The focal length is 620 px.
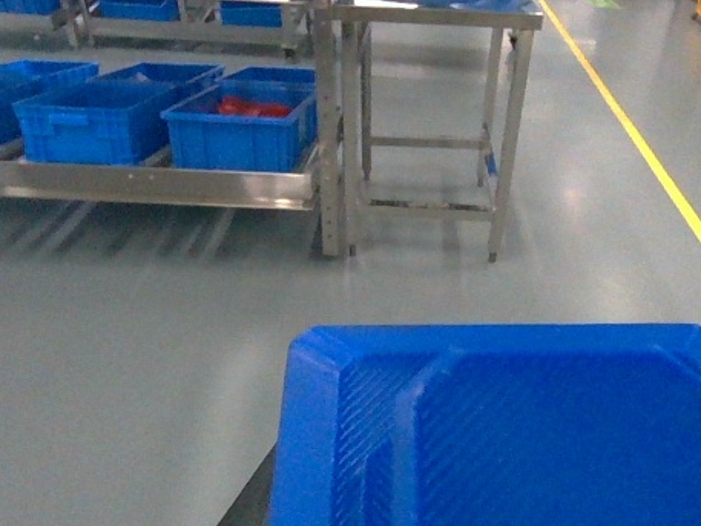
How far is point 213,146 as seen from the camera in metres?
1.733

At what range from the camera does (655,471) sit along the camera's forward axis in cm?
6.0

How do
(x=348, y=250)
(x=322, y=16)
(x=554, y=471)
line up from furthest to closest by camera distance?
(x=348, y=250)
(x=322, y=16)
(x=554, y=471)

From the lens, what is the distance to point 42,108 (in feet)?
5.785

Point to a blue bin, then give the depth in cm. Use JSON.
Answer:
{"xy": [100, 121], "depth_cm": 177.1}

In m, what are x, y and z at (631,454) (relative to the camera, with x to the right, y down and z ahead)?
(0.029, 0.020, 0.061)

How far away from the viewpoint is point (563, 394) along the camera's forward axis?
0.064m

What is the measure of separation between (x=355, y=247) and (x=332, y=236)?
0.113 meters

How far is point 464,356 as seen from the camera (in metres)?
0.067

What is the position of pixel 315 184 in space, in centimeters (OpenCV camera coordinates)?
(-9.6, -22.2, 179.2)

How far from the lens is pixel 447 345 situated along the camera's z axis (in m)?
0.069

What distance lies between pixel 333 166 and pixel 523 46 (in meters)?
0.621

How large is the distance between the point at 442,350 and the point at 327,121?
174.5 cm

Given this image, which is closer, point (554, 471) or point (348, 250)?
point (554, 471)

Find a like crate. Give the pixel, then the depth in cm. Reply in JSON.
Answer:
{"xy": [243, 131], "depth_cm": 169.9}

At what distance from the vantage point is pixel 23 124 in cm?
178.3

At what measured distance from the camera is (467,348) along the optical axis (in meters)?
0.068

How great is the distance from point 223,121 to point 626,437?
67.47 inches

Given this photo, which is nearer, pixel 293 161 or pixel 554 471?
pixel 554 471
